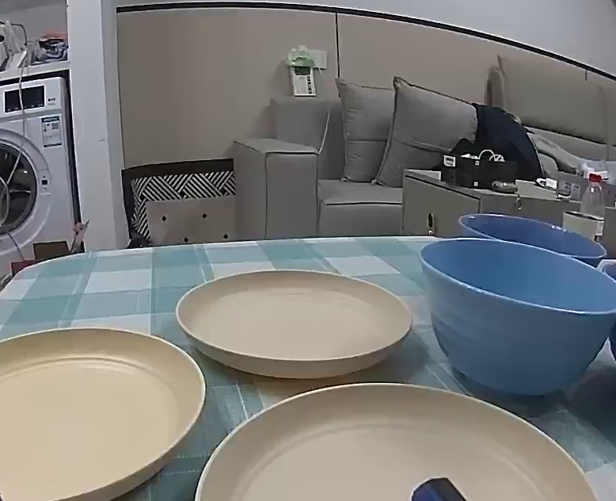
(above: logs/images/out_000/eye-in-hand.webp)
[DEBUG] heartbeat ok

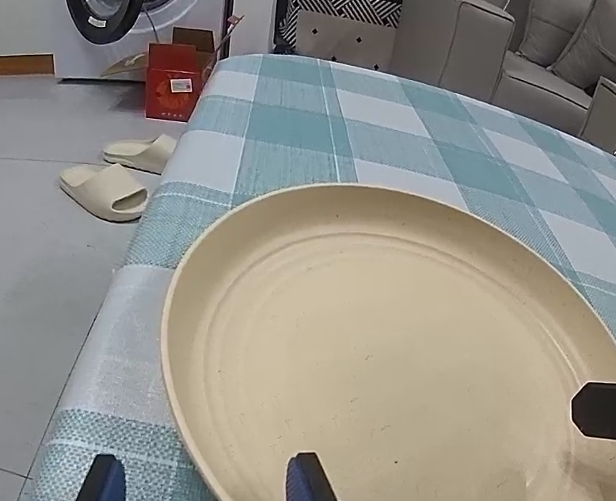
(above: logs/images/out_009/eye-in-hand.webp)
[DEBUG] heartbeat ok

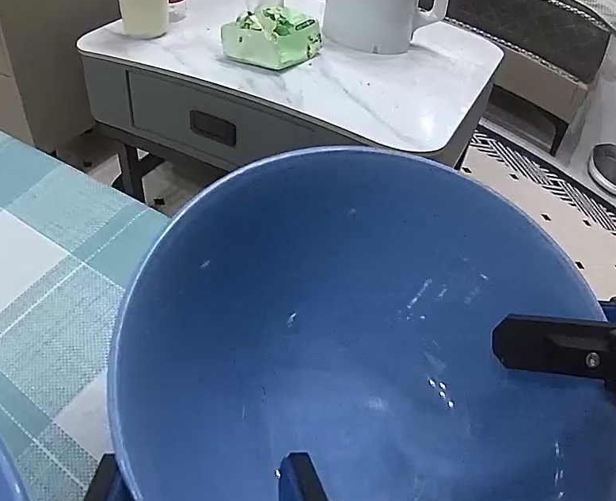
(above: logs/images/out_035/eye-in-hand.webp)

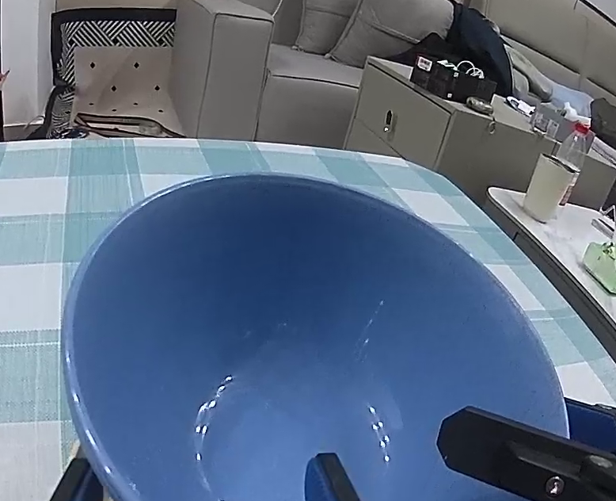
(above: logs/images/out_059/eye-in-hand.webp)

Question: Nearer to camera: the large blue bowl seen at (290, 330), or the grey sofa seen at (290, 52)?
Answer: the large blue bowl

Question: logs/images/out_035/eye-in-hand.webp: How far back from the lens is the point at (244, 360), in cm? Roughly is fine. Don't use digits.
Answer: seventeen centimetres

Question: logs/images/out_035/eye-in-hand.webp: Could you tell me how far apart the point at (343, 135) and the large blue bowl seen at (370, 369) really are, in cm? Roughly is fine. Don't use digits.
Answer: forty centimetres

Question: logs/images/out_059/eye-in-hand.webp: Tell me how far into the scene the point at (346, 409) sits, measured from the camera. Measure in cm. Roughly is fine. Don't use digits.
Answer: twenty centimetres

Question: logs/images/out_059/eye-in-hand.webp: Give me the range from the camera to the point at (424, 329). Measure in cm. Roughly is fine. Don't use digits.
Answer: twenty-one centimetres

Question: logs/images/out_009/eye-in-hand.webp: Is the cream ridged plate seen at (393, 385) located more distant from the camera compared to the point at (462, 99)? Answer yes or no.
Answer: no

